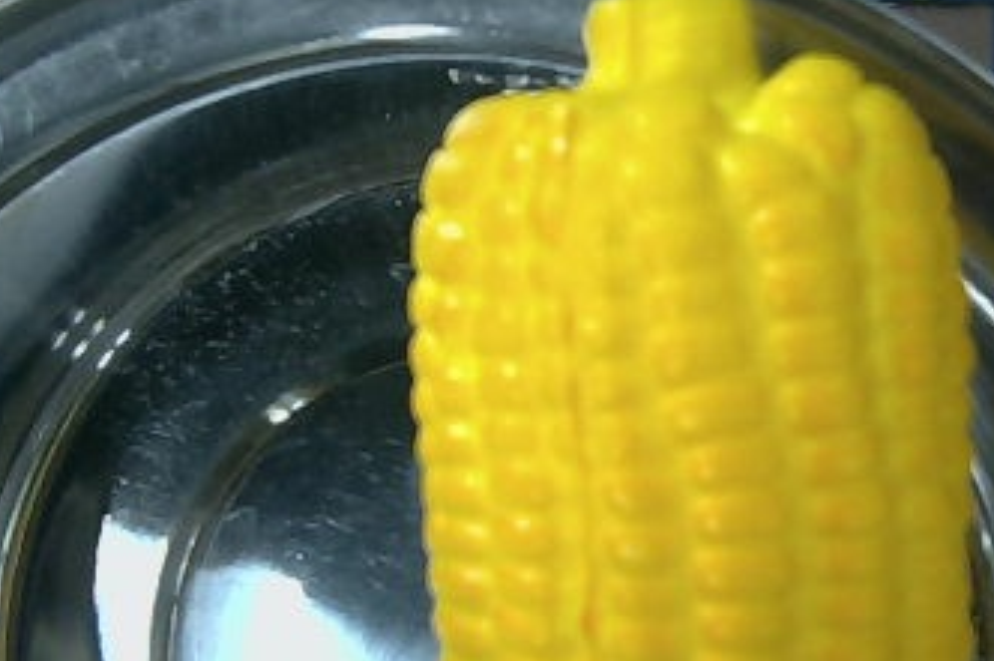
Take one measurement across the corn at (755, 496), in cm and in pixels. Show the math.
Physical size ≈ 5.0 cm
Edges: (423, 496), (968, 496)
Size in the image = 968 - 423 = 545 px
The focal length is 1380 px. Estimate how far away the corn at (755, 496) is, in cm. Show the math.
Depth = focal length × physical size / size in the image = 1380 × 5.0 / 545 = 12.7 cm
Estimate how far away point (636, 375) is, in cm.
11.8
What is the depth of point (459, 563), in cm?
12.7
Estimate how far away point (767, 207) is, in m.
0.12
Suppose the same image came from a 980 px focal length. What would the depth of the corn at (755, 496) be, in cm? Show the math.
Depth = focal length × physical size / size in the image = 980 × 5.0 / 545 = 9.0 cm
